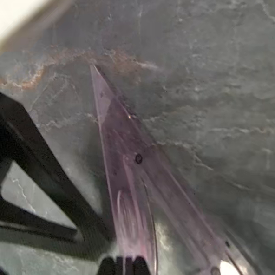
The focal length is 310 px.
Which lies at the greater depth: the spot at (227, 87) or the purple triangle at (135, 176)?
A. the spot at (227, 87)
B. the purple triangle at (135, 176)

B.

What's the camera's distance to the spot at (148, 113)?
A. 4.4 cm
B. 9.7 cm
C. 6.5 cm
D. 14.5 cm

D.

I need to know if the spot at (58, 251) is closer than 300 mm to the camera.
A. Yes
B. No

A.

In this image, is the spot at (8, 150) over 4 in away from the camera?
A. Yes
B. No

A.

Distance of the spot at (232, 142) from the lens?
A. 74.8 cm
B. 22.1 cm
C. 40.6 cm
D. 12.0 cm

D.

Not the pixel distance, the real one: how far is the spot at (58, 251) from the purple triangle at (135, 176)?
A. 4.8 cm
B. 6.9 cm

A.

